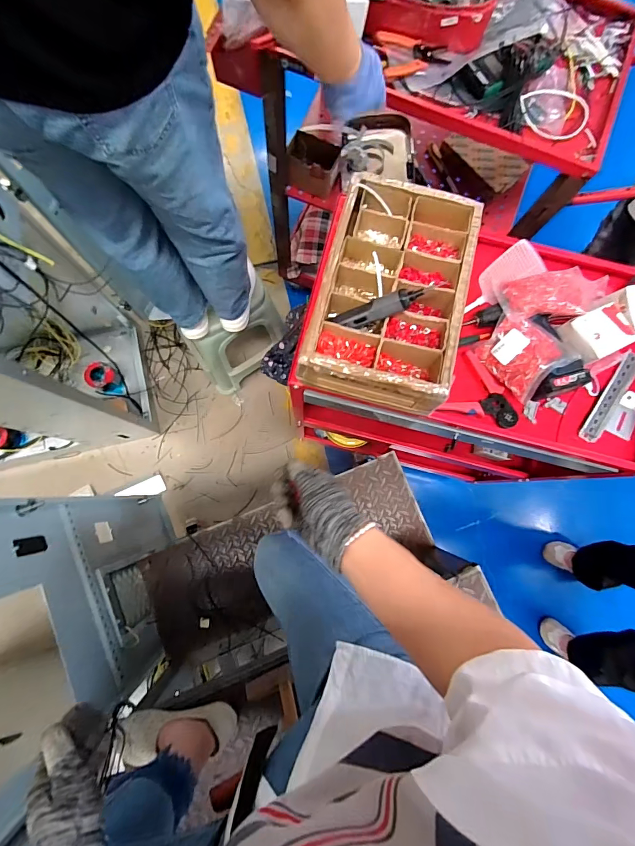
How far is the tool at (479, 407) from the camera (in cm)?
79.6
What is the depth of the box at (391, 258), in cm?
71.4
